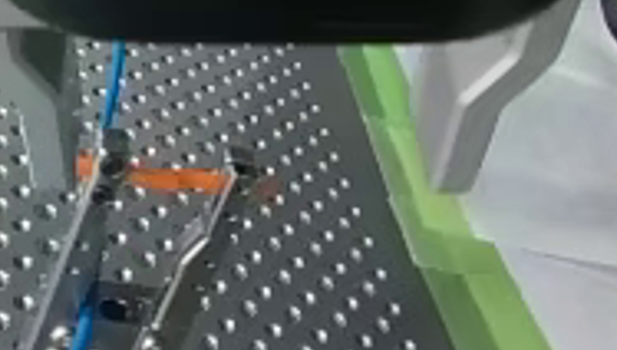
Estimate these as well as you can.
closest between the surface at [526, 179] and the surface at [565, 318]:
The surface at [565, 318]
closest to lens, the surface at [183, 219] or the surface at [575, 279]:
The surface at [183, 219]
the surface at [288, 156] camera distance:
0.496m
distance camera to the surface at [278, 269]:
0.430m
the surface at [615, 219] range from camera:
0.580m
